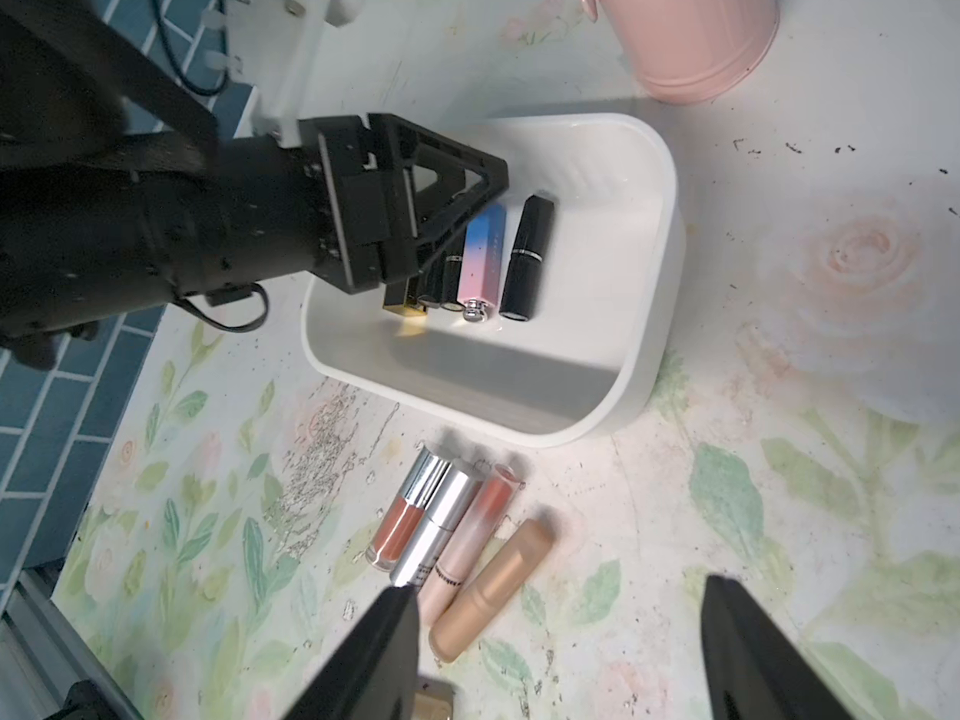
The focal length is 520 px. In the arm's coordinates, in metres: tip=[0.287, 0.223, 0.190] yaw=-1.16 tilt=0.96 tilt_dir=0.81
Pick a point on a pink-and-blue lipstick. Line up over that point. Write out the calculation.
Pink-and-blue lipstick: pixel (480, 262)
Where the gripper would land: (740, 565)
Error right in the picture ≈ -0.140 m
Error up in the picture ≈ 0.169 m
Picture right, in the arm's axes = (cos(yaw), sin(yaw)) = (cos(-1.16), sin(-1.16)) = (0.399, -0.917)
Picture up, in the arm's axes = (-sin(yaw), cos(yaw)) = (0.917, 0.399)
Move = error right × picture right + error up × picture up = -0.140 × (0.399, -0.917) + 0.169 × (0.917, 0.399) = (0.099, 0.196) m
New position = tip + move = (0.287, 0.223) + (0.099, 0.196) = (0.386, 0.419) m
Distance to move = √(0.099² + 0.196²) = 0.220 m
Lined up before moving (within 0.02 m)? 0.220 ≥ 0.02, so no
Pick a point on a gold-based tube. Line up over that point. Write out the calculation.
Gold-based tube: pixel (405, 308)
Where the gripper would land: (740, 565)
Error right in the picture ≈ -0.212 m
Error up in the picture ≈ 0.154 m
Picture right, in the arm's axes = (cos(yaw), sin(yaw)) = (cos(-1.16), sin(-1.16)) = (0.399, -0.917)
Picture up, in the arm's axes = (-sin(yaw), cos(yaw)) = (0.917, 0.399)
Move = error right × picture right + error up × picture up = -0.212 × (0.399, -0.917) + 0.154 × (0.917, 0.399) = (0.057, 0.256) m
New position = tip + move = (0.287, 0.223) + (0.057, 0.256) = (0.344, 0.479) m
Distance to move = √(0.057² + 0.256²) = 0.262 m
Lined up before moving (within 0.02 m)? 0.262 ≥ 0.02, so no
